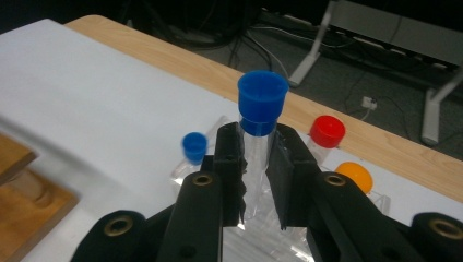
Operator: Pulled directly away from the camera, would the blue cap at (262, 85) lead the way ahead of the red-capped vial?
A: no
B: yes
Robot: A
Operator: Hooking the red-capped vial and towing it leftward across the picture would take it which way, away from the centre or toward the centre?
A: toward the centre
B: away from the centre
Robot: A
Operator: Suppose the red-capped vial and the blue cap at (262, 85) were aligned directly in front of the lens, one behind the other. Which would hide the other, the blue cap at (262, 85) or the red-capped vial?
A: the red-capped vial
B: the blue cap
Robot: B
